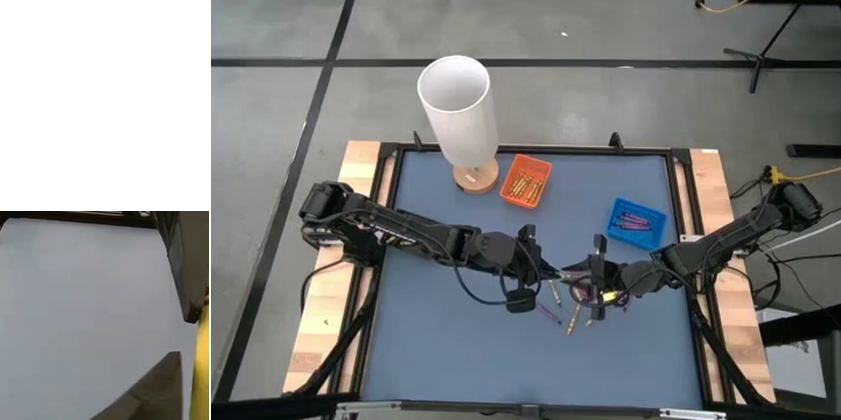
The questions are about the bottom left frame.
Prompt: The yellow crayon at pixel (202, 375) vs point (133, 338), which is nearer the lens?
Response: Should be the yellow crayon at pixel (202, 375).

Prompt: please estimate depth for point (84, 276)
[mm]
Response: Around 476mm.

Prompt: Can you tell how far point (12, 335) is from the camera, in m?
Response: It's roughly 0.392m from the lens.

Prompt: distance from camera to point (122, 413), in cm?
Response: 6.4cm from the camera.

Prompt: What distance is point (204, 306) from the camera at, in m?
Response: I'd say 0.103m.

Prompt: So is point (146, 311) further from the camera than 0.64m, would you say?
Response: nope

